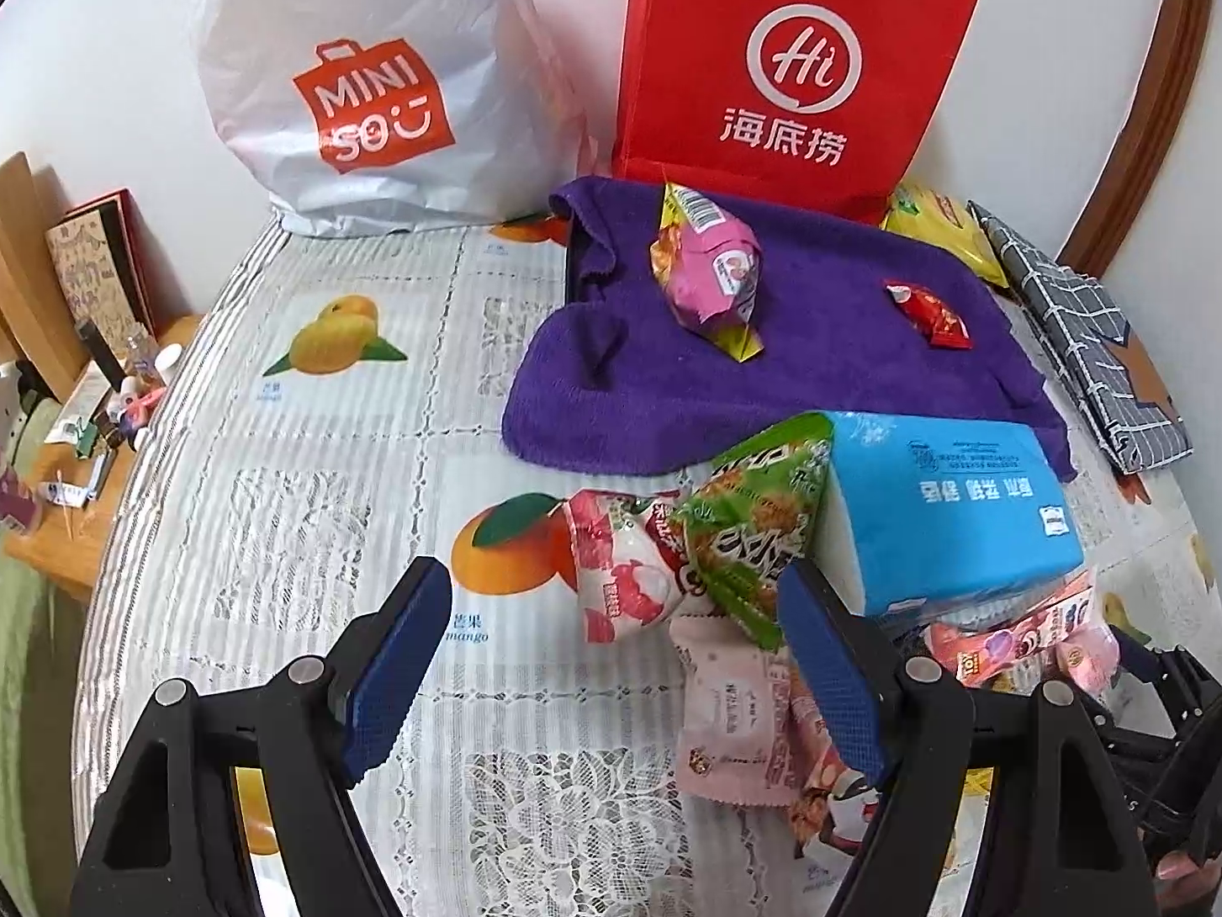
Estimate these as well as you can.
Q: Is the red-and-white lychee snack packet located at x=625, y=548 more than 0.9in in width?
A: Yes
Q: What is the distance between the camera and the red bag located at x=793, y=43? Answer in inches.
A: About 10.1in.
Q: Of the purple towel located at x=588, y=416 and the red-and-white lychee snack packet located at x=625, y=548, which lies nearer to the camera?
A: The red-and-white lychee snack packet is nearer the lens.
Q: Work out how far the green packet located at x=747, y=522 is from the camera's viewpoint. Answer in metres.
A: The green packet located at x=747, y=522 sits about 0.175m away.
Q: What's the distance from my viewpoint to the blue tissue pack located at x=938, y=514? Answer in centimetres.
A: Approximately 17.1cm.
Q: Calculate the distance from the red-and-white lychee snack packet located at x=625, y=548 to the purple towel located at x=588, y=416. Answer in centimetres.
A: About 5.9cm, straight-line.
